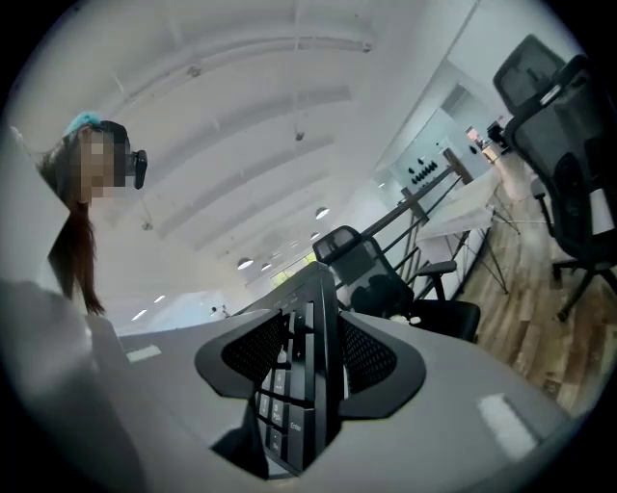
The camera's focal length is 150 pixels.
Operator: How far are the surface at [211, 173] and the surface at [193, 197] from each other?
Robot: about 0.65 m
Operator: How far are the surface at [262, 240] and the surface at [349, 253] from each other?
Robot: about 4.81 m
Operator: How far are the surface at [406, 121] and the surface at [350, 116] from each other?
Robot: about 1.63 m
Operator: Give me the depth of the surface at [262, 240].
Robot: about 5.31 m
